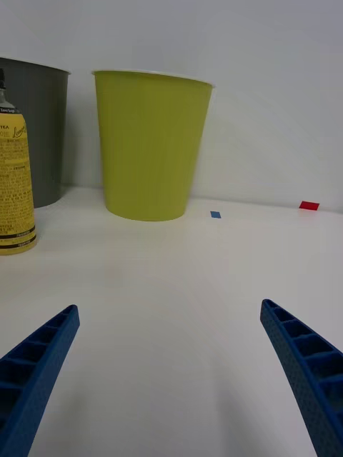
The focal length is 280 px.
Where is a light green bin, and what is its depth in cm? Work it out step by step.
Location: (152, 143)
Endpoints: (138, 220), (154, 73)
Span in the image = sqrt((154 - 138)^2 + (220 - 73)^2) = 148 px
Actual span: about 23.0 cm
Distance = focal length * actual span / span in the image = 280 * 23.0 / 148 = 43.5 cm
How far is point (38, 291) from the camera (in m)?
0.287
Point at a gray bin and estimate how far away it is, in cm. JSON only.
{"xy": [36, 128], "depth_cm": 43.9}
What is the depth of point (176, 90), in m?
0.397
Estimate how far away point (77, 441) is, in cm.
16.5
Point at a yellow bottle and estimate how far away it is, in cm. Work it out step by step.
Location: (14, 186)
Endpoints: (18, 111), (18, 253)
Span in the image = 253 - 111 = 142 px
Actual span: about 16.6 cm
Distance = focal length * actual span / span in the image = 280 * 16.6 / 142 = 32.7 cm
